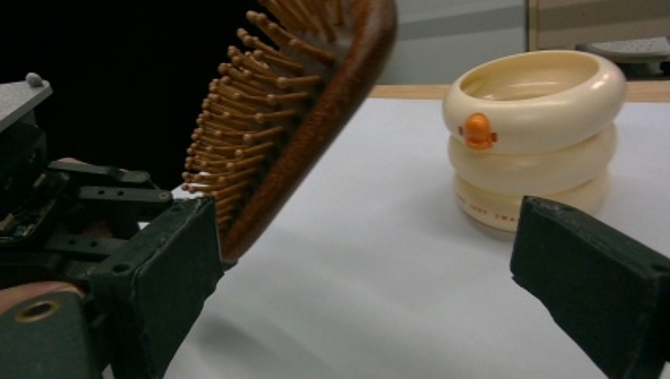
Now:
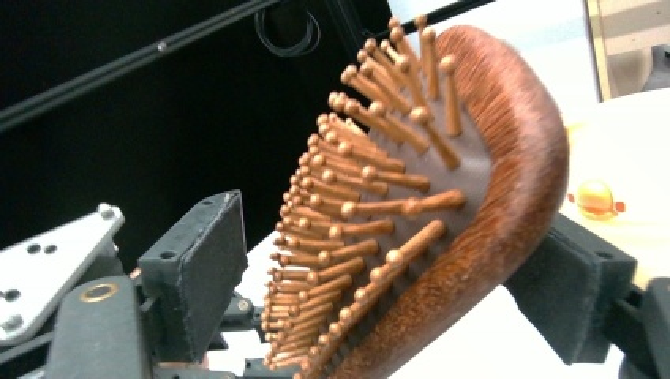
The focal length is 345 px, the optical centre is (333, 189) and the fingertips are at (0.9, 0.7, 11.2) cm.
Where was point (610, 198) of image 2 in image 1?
[487, 129]
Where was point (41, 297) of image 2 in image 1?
out of view
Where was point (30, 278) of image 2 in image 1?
out of view
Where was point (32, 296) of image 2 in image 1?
out of view
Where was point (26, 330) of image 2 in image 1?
out of view
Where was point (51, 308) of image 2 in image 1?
out of view
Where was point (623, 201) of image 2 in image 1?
[496, 132]
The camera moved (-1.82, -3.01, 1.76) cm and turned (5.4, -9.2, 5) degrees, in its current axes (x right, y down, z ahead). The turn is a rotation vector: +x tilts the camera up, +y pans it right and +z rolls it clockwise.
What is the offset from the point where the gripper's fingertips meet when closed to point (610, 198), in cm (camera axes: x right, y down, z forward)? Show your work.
In image 1: (487, 129)
Lens distortion: small
Without the rotation = (487, 129) rotated by (-5.4, 9.2, -5) degrees = (551, 142)
Disparity in x = 551 − 610 = -59 px
Pixels from centre = 551 − 333 = 218 px
Depth = (focal length × move right − pixels from centre × move ahead) ÷ disparity = (345 × (-1.82) − 218 × 1.76) ÷ (-59) = (-627.9 − 383.68) ÷ (-59) = -1011.58 ÷ (-59) = 17.1 cm
Right of the camera ≈ 13.9 cm
Down from the camera ≈ 0.5 cm
From the fingertips = (right, down, depth) − fingertips = (13.9, 0.5, 17.1) − (0.9, 0.7, 11.2) = (13.0, -0.2, 5.9) cm
Between the fingers? no
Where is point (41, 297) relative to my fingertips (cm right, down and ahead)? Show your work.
In image 1: out of view, so can't triangulate
Depth ≈ 12.9 cm
Right of the camera ≈ -11.1 cm
Down from the camera ≈ 4.1 cm
From the fingertips = (right, down, depth) − fingertips = (-11.1, 4.1, 12.9) − (0.9, 0.7, 11.2) = (-12.0, 3.4, 1.7) cm
Between the fingers? no
